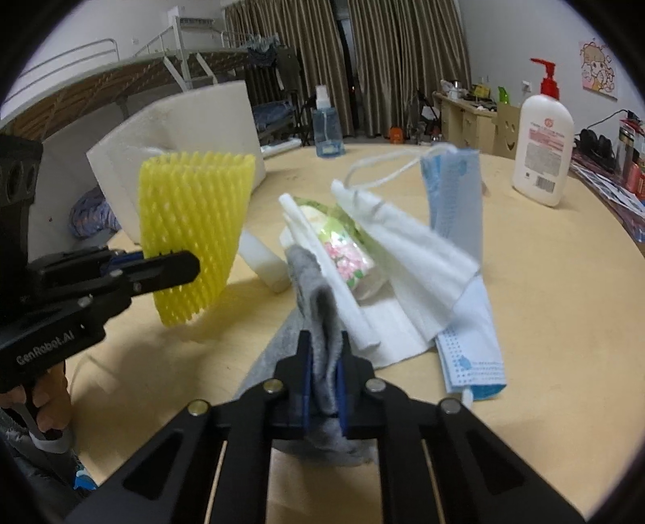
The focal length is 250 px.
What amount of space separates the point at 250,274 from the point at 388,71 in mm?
3410

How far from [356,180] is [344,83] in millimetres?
3373

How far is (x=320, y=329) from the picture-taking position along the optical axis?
10.2 cm

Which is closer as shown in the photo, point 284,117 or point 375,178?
point 375,178

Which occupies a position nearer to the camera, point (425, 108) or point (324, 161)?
point (324, 161)

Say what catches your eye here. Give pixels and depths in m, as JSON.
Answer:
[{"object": "white face mask", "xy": [407, 250], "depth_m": 0.116}, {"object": "flowered tissue pack", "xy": [346, 258], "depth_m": 0.135}, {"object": "grey sock", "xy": [318, 298], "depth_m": 0.102}, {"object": "blue face mask", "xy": [455, 193], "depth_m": 0.097}]

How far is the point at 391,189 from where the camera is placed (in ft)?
0.881

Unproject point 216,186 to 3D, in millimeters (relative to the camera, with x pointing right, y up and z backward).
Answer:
(-53, 44, -109)

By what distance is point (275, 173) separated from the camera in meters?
0.363

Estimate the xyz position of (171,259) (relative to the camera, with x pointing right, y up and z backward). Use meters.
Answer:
(-0.076, 0.007, -0.107)

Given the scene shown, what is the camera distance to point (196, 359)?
142 mm

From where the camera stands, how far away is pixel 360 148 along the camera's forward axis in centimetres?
39.8

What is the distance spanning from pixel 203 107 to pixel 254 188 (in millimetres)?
142

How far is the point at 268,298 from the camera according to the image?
0.173 m

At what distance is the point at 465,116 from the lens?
122.8 cm

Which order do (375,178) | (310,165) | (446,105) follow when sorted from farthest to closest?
(446,105) → (310,165) → (375,178)

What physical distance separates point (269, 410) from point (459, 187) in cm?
11.7

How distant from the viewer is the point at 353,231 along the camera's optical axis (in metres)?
0.143
